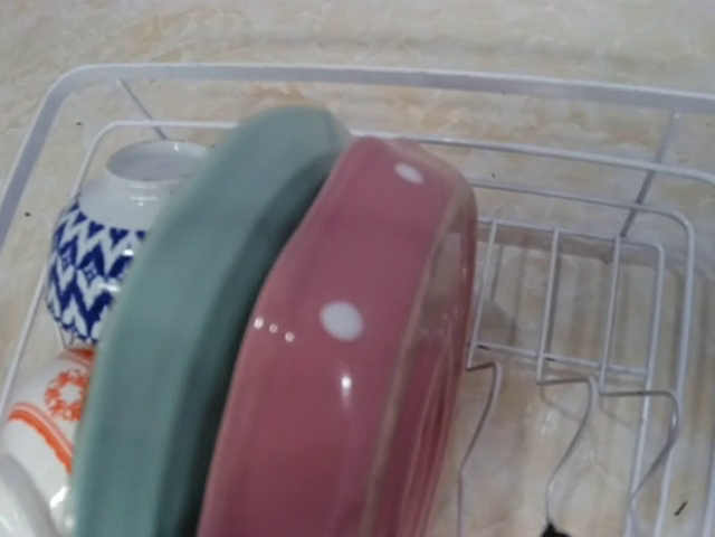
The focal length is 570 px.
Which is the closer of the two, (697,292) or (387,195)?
(387,195)

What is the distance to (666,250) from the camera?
27.0cm

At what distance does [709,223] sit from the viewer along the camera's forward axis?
267 millimetres

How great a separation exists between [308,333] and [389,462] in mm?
30

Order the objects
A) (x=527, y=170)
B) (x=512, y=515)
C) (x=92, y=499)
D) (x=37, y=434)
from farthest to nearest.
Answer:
(x=527, y=170) > (x=512, y=515) > (x=37, y=434) > (x=92, y=499)

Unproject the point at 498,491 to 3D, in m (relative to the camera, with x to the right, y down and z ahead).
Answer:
(0.069, 0.104, 0.253)

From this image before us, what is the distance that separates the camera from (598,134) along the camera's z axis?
29.8 centimetres

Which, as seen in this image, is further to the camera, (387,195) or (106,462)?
(387,195)

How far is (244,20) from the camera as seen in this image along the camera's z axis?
0.391 meters

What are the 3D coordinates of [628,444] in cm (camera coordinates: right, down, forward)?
(13.0, 8.2, 24.5)

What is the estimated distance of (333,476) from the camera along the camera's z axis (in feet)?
0.290

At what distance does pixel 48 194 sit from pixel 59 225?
0.649 feet

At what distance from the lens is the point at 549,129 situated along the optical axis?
30.6cm

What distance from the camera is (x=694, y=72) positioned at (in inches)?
11.61

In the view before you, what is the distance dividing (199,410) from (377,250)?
4.3 cm

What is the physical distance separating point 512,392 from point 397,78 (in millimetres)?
156

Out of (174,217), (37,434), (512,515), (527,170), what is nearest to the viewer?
(174,217)

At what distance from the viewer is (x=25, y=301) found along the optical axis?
1.177 feet

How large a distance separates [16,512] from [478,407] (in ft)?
0.681

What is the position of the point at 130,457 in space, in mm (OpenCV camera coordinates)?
(-38, 32, 91)

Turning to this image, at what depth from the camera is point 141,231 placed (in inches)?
8.06

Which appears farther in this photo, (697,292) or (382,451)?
(697,292)

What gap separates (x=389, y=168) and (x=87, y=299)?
0.140 metres
